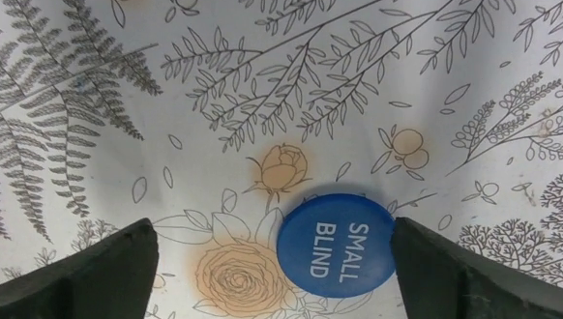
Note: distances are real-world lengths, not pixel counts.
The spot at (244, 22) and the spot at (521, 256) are five inches apart.
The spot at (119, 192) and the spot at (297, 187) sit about three inches from each other.
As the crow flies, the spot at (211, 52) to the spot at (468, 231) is five inches.
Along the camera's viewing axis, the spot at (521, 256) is six inches out.
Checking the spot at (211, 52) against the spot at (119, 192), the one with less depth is the spot at (211, 52).
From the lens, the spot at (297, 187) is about six inches away.
